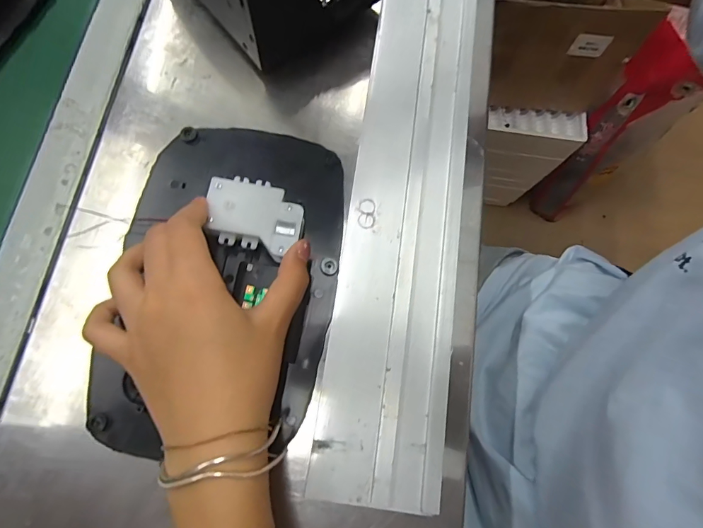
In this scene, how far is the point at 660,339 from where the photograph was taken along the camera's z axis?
7.91 inches

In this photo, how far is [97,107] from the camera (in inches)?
12.13

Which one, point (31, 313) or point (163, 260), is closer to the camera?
point (163, 260)

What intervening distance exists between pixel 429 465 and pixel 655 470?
0.353ft

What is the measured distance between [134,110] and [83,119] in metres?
0.037

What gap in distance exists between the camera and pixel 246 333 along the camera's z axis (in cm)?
21.1

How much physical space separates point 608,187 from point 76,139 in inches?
45.44

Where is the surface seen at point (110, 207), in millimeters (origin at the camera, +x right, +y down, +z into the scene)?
(-171, -40, 283)

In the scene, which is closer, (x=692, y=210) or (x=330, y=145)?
(x=330, y=145)

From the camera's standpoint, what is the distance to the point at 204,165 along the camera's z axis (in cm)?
29.1

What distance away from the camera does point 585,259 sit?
41.5cm

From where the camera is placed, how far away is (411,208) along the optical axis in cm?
27.4

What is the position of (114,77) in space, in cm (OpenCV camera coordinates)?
(-18.9, -14.9, 31.8)

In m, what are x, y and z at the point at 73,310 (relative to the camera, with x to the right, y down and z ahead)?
(-0.186, 0.031, 0.267)

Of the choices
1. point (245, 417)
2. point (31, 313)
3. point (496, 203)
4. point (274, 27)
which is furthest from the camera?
point (496, 203)

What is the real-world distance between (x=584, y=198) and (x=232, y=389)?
1124mm

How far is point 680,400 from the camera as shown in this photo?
183mm

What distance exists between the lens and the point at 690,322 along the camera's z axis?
18.8 centimetres

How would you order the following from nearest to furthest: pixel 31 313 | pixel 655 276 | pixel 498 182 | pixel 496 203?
pixel 655 276
pixel 31 313
pixel 498 182
pixel 496 203

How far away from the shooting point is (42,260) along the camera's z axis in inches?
10.84

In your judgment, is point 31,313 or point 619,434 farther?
point 31,313

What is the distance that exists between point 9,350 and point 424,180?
0.296m

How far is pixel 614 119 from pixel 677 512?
890mm
